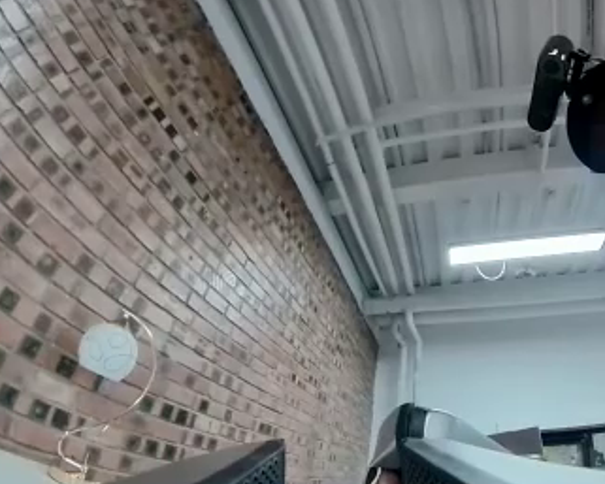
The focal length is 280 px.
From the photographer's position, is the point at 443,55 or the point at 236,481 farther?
the point at 443,55

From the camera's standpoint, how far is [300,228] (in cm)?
180.7

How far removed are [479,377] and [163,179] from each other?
3292mm

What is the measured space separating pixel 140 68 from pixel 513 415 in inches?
148.39

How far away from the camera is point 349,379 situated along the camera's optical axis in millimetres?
2273

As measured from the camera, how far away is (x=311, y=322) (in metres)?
1.767

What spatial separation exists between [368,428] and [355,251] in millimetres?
1939

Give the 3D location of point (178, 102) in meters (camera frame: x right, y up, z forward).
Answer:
(-0.463, 0.523, 1.017)

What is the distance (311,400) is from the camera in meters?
1.609

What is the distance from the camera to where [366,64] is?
1724 millimetres

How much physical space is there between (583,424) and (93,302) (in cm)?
389.3

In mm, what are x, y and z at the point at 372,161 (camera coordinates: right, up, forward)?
(427, 522, 1768)

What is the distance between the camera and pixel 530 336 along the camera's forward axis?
8.208ft

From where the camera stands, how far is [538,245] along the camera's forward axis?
1643 millimetres

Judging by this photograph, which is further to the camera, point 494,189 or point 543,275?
point 543,275

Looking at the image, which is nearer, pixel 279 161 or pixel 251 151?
pixel 251 151

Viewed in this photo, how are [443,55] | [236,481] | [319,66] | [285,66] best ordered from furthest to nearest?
[285,66], [443,55], [319,66], [236,481]

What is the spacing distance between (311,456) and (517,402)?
91.82 inches

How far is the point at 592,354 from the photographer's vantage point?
202.0 cm

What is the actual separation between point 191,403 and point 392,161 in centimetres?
212.9

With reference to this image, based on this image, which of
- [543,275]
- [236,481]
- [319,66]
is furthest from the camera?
[543,275]

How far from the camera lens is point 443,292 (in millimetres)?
2734

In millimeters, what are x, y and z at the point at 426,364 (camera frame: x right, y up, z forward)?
(1411, -1381, 2835)
